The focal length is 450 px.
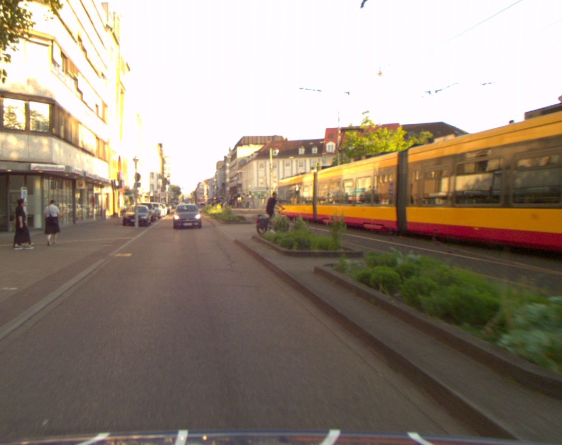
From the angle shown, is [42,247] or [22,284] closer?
[22,284]

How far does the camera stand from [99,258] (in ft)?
43.2

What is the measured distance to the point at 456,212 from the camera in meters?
14.6

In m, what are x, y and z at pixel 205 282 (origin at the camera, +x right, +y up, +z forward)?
(-1.66, -1.24, 9.19)

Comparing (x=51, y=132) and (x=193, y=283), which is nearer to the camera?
(x=193, y=283)

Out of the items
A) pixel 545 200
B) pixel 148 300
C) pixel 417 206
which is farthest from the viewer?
pixel 417 206

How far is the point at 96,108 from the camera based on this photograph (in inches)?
1232

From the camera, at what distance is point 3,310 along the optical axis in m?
6.40

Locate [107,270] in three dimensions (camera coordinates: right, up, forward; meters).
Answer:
(-4.36, -1.21, 10.50)

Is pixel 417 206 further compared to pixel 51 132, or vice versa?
pixel 51 132

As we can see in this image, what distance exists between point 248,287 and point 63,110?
1909 cm

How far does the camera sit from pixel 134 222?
28116 mm

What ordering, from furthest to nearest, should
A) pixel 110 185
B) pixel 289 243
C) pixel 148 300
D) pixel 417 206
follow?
pixel 110 185, pixel 417 206, pixel 289 243, pixel 148 300

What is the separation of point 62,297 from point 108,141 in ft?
105

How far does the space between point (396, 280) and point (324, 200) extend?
2077cm

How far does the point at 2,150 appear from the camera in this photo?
18726 mm

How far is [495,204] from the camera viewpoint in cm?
1389

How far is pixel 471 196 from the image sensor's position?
14150 millimetres

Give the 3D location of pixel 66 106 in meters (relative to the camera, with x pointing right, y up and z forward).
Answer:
(-12.35, 6.61, 23.37)

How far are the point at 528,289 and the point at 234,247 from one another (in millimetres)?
9386

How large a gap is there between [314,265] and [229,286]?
8.51 feet

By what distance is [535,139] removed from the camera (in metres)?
11.7

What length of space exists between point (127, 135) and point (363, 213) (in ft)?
122
